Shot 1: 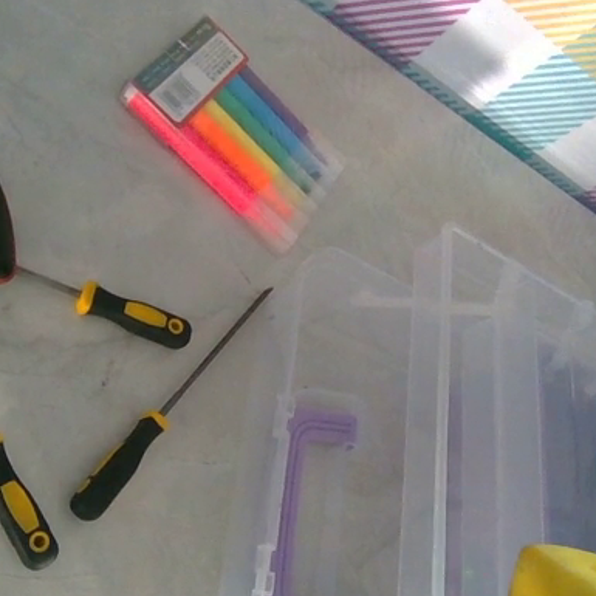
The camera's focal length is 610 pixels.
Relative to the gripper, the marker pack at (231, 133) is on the right.
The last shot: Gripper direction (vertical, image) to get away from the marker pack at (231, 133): down.
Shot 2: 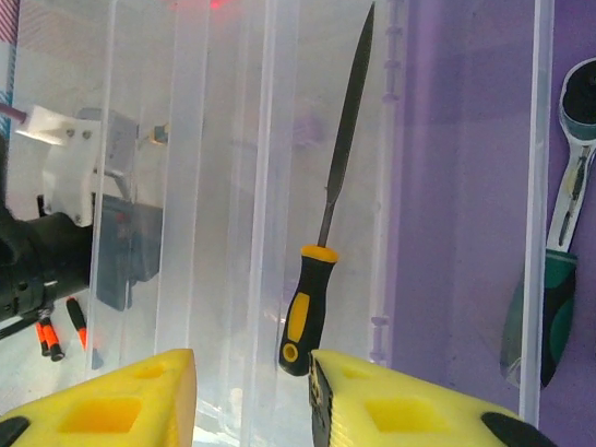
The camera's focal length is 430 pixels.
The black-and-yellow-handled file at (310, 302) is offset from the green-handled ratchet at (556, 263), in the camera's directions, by 11.0 cm left, 1.8 cm down and 0.4 cm forward.
